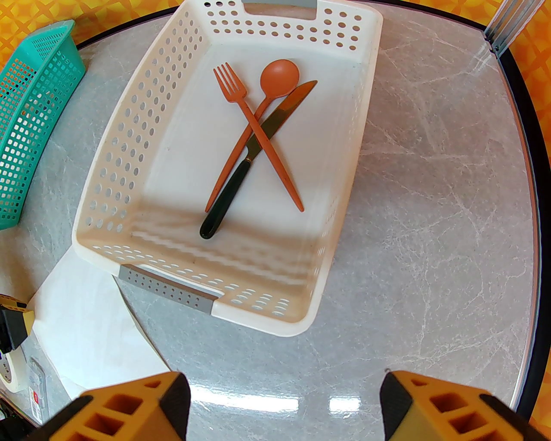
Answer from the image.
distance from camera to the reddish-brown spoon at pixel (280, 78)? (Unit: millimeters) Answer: 260
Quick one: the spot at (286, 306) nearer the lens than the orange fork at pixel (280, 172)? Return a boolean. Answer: True
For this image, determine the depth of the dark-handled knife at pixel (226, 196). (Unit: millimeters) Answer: 264
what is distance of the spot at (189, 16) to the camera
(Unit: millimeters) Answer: 231
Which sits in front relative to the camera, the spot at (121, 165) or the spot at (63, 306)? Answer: spot at (121, 165)
